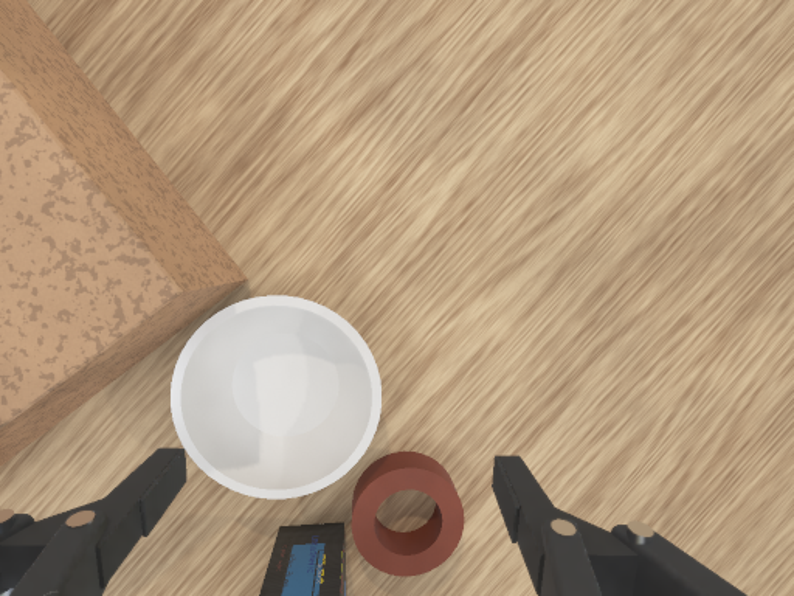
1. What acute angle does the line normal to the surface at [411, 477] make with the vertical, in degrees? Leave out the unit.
1
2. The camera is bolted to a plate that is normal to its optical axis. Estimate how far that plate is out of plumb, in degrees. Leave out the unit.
83
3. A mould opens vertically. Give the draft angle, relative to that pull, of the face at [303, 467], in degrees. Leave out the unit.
33
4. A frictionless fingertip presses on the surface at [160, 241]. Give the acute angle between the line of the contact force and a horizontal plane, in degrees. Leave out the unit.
0
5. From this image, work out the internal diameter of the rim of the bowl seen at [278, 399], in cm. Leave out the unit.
8.0
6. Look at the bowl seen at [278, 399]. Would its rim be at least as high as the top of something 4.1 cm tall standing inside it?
No.
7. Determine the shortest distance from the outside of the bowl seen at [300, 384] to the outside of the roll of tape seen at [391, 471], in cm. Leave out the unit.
1.6
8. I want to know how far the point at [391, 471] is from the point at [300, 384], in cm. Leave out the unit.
5.8
